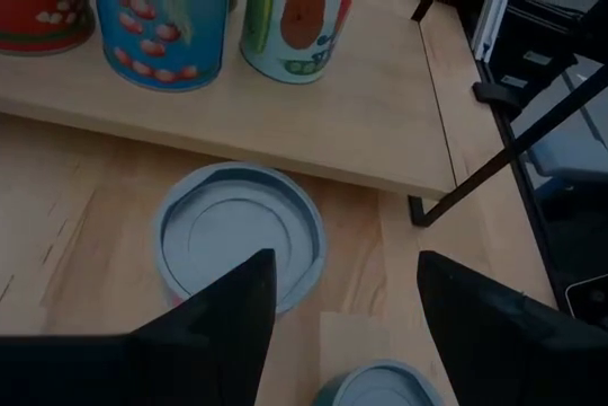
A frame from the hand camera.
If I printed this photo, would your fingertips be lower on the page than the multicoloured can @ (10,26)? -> Yes.
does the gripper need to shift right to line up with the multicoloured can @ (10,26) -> no
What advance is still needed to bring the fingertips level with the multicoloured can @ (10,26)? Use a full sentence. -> In the gripper's forward direction, the gap from the tips to the multicoloured can @ (10,26) measures 9.9 cm.
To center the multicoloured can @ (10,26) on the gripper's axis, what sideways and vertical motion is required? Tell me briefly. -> Go 16.2 cm left and 7.8 cm up.
